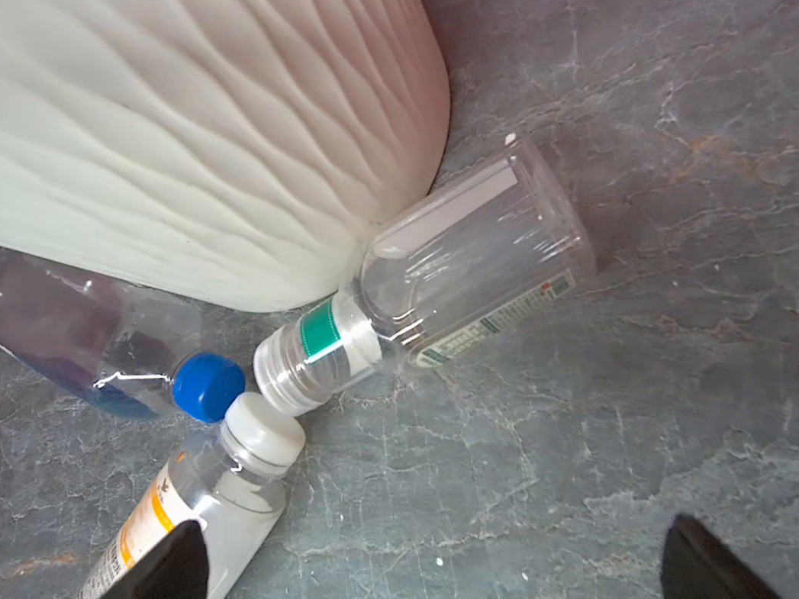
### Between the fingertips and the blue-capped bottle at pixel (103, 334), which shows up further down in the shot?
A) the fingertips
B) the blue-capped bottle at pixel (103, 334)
A

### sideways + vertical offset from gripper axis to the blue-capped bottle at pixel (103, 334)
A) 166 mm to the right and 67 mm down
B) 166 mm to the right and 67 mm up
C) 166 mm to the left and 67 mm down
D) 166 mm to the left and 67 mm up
C

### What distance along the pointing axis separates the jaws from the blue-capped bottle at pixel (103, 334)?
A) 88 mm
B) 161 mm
B

